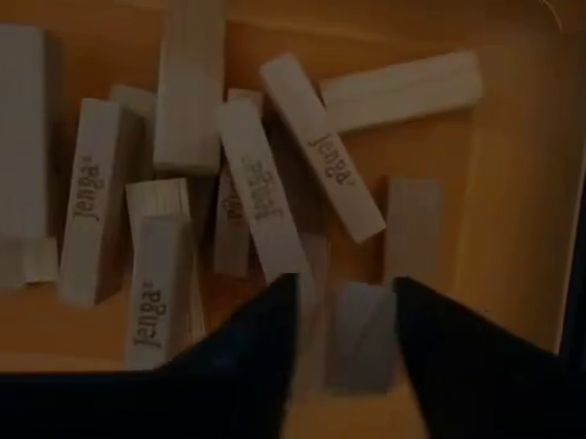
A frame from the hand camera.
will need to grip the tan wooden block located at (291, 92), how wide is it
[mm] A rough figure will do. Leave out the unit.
14
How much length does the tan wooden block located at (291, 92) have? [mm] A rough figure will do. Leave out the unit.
77
